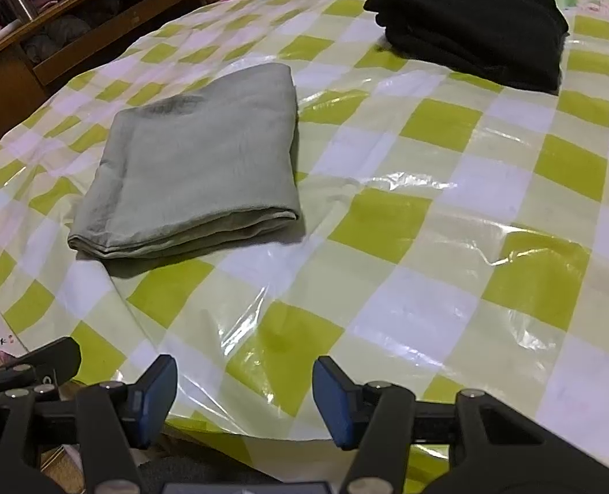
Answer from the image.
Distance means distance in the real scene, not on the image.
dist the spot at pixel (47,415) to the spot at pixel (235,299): 206 mm
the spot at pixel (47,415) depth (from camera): 73 mm
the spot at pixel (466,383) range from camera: 202 mm
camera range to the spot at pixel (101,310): 280 mm
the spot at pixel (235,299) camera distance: 280 mm
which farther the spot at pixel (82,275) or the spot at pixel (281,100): the spot at pixel (281,100)
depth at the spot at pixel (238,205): 300 mm
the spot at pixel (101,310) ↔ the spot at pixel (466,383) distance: 242 mm
